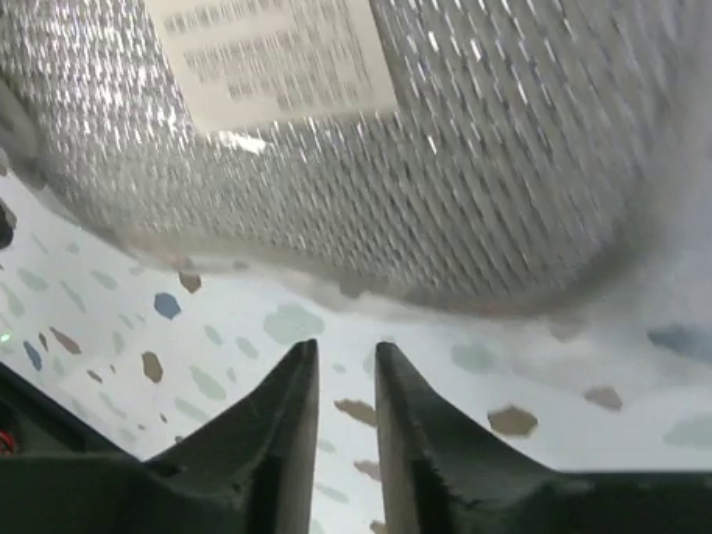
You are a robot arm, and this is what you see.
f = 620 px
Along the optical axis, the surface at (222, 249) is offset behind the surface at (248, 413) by 3.0 cm.
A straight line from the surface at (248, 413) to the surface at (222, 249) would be 4.2 cm long.
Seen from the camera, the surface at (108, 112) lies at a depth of 11.9 cm.
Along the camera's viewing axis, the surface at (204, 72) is 10.4 cm out.
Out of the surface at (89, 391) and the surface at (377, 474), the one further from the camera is the surface at (89, 391).
